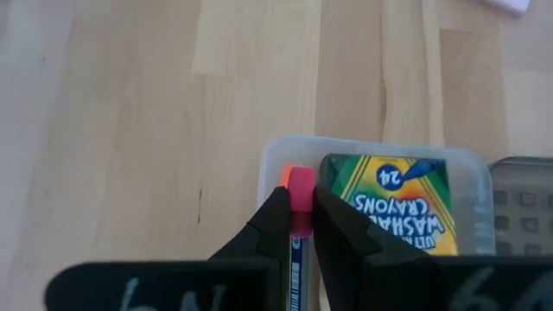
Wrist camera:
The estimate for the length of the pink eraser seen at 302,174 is 16mm.
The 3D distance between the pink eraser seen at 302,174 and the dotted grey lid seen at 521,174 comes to 176mm.
